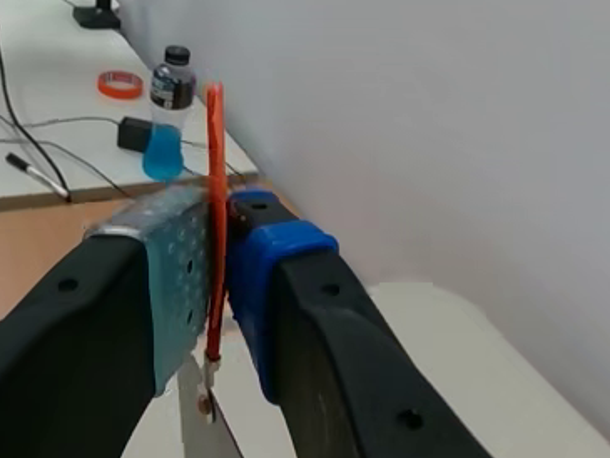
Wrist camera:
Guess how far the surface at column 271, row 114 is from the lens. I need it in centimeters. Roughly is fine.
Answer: That's 114 cm.
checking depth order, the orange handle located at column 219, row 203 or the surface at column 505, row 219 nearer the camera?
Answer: I'd say the orange handle located at column 219, row 203.
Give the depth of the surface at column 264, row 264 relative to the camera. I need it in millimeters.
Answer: 102 mm from the camera.
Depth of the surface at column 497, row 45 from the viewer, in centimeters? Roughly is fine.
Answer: About 74 cm from the camera.
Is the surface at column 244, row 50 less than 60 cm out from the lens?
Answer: No.
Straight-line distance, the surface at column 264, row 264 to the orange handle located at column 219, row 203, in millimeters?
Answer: About 26 mm, straight-line.
